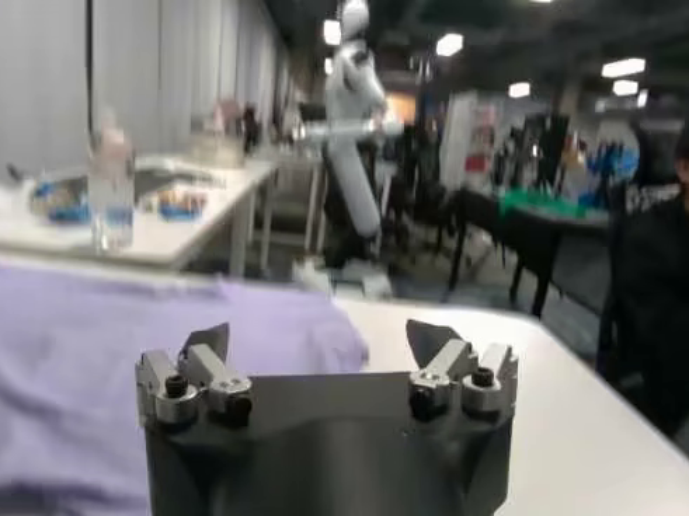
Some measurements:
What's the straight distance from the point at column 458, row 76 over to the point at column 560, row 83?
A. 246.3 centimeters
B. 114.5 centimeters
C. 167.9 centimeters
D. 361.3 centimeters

B.

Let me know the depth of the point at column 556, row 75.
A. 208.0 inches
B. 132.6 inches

A.

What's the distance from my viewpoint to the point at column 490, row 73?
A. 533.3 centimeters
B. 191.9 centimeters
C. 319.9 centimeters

A.

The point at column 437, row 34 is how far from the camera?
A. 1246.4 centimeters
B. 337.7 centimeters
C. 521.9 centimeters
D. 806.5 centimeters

C.

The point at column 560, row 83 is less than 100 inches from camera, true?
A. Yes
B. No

B.

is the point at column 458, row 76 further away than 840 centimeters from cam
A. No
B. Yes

A.

